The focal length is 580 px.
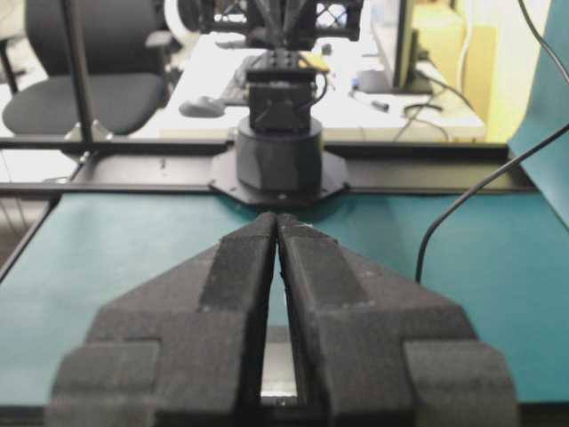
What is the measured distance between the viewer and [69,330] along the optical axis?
505 mm

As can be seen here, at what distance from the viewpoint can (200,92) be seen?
45.76 inches

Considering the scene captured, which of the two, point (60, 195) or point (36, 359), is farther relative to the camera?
point (60, 195)

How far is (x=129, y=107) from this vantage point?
1720 millimetres

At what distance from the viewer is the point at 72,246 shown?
0.616m

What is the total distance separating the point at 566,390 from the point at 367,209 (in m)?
0.301

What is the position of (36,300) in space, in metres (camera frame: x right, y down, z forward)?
(-0.229, 0.075, 0.539)

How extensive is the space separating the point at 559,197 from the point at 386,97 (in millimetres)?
563

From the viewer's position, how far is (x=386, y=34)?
1252mm

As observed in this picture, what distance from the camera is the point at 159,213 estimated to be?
0.681 meters

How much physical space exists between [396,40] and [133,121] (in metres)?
0.832

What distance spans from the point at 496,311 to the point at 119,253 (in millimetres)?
380

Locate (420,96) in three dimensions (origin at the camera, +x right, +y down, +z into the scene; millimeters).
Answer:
(285, -251, 1177)

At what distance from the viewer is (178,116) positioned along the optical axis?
1056 millimetres

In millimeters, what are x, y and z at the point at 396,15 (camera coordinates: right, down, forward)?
(232, -412, 1163)

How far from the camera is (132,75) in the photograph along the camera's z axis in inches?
78.68

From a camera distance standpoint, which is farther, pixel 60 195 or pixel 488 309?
pixel 60 195

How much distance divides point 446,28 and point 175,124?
964mm

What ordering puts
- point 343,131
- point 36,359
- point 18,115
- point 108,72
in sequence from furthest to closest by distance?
point 108,72
point 18,115
point 343,131
point 36,359

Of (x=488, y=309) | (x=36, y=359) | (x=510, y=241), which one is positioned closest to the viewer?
(x=36, y=359)

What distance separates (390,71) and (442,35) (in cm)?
52.0

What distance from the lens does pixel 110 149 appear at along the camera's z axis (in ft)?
2.773

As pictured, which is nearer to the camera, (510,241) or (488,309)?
(488,309)
